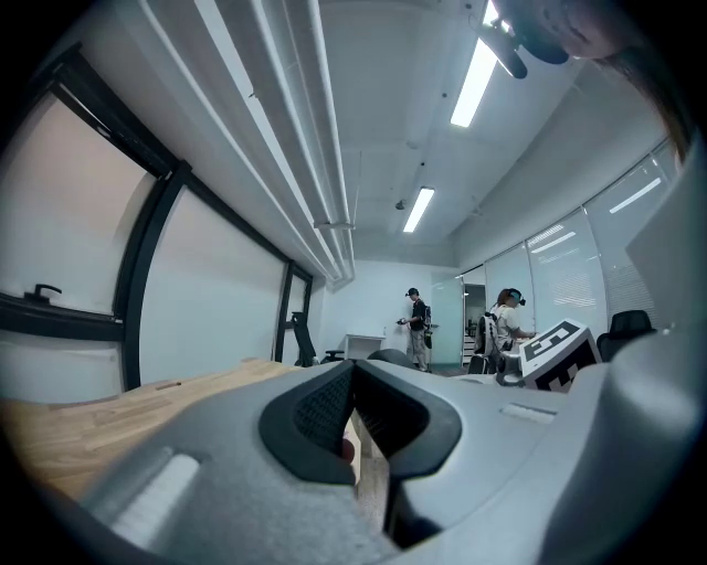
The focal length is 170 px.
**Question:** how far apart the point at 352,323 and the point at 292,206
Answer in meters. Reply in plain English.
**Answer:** A straight line from the point at 352,323 to the point at 292,206 would be 2.96 metres long.

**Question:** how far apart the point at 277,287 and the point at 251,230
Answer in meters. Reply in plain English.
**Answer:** A straight line from the point at 277,287 to the point at 251,230 would be 0.89 metres long.

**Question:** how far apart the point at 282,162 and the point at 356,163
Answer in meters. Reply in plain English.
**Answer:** A straight line from the point at 282,162 to the point at 356,163 would be 1.74 metres long.

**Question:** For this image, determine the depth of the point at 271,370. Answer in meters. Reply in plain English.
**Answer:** The point at 271,370 appears at a camera distance of 0.88 metres.

